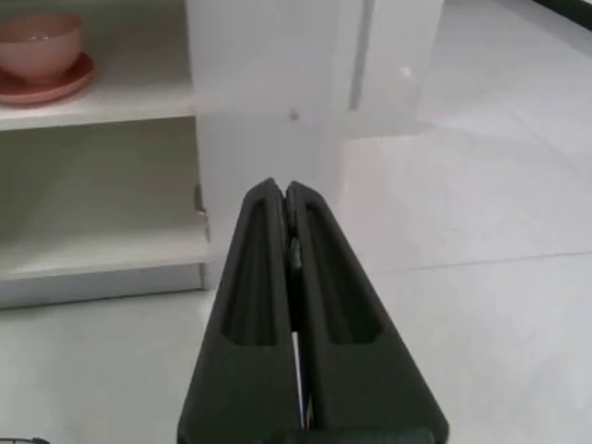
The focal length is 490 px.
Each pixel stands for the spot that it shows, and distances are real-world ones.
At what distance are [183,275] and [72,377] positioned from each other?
25.3cm

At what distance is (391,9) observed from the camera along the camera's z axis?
4.031ft

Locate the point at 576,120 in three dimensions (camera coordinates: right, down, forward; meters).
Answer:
(0.796, -0.290, 1.462)

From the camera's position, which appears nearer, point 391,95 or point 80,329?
point 80,329

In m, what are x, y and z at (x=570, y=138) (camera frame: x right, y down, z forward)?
(0.741, -0.227, 1.392)

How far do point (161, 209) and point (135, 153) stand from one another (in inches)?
6.88

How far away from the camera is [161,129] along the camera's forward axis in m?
1.040

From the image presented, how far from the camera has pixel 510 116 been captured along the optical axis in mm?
1458

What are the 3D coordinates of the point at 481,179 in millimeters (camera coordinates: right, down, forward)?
(451, -105, 1240)

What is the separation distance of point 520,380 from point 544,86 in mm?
1093

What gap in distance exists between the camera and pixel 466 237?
43.03 inches

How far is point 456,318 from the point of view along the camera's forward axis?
3.069ft

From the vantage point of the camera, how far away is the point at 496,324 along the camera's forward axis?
933 millimetres

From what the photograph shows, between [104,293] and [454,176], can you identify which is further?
[454,176]

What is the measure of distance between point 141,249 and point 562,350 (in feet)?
2.497

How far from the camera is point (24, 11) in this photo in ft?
2.898

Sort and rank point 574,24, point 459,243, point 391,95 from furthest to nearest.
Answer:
point 574,24 > point 391,95 > point 459,243

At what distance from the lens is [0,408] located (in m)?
0.735

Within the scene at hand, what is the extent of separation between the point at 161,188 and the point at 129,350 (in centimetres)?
30.7

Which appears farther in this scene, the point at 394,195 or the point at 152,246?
the point at 394,195

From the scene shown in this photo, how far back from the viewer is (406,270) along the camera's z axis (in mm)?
1013

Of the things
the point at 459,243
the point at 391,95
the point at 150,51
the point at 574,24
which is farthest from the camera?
the point at 574,24

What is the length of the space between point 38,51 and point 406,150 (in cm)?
93.4
